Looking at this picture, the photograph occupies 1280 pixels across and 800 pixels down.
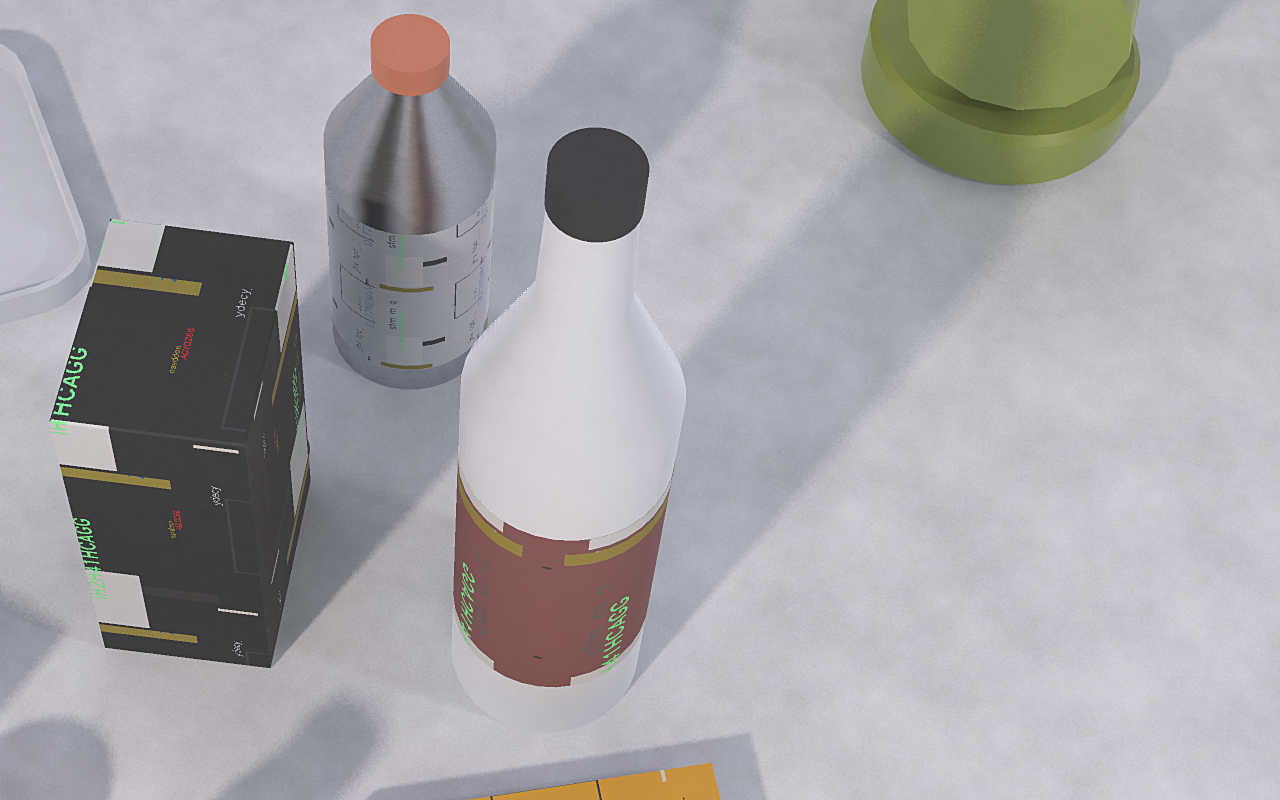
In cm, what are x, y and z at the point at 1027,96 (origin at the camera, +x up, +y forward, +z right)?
(14.0, 100.0, 17.9)

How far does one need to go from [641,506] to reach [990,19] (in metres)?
0.349

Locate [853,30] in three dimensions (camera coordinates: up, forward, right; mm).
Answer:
(186, 1091, 108)

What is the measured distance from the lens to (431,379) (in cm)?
94.2

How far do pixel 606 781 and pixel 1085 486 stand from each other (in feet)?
0.865

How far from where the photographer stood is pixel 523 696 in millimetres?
835

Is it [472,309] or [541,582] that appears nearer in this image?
[541,582]

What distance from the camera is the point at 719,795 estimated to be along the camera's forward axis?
32.57 inches

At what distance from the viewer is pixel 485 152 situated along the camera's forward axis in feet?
2.800

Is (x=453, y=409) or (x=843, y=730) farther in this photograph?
(x=453, y=409)

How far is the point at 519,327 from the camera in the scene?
0.689 m

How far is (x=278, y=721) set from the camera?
851 millimetres

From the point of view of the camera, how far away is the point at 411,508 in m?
0.911

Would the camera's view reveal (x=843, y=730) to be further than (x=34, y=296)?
No

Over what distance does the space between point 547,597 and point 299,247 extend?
0.932ft

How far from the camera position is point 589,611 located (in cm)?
78.0

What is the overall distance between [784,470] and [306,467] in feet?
0.674
